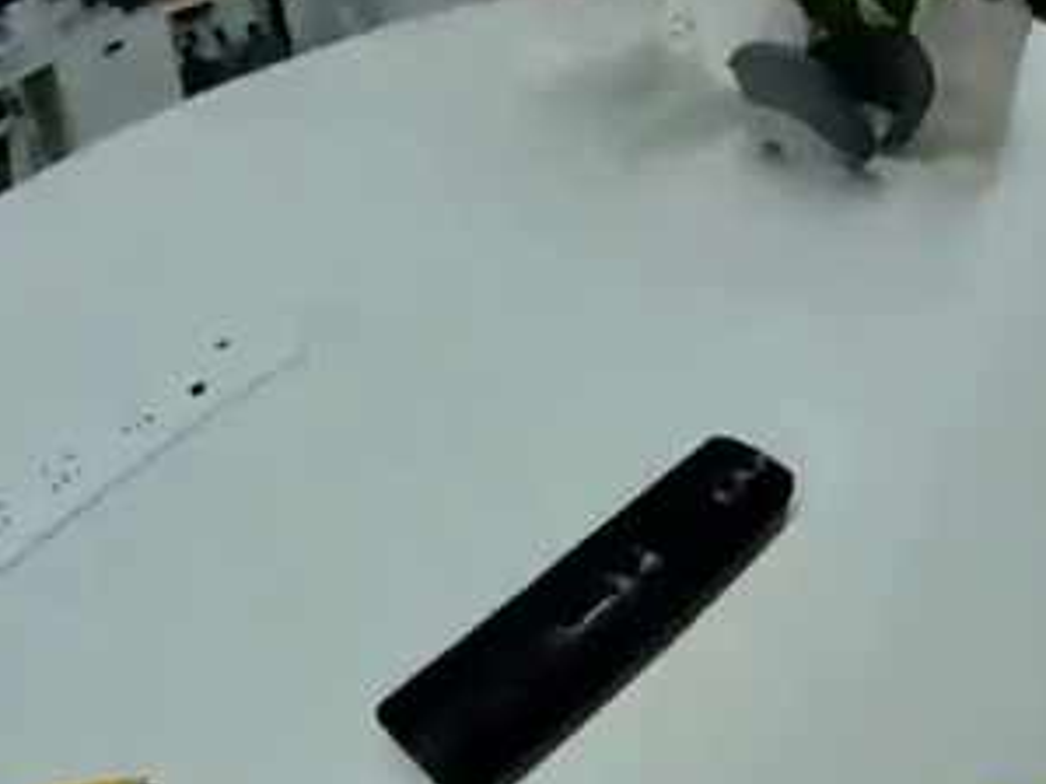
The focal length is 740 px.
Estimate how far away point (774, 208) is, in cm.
40.4
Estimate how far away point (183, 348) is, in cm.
33.7
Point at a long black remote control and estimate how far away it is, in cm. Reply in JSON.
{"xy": [533, 670], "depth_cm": 19.4}
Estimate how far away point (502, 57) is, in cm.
68.9
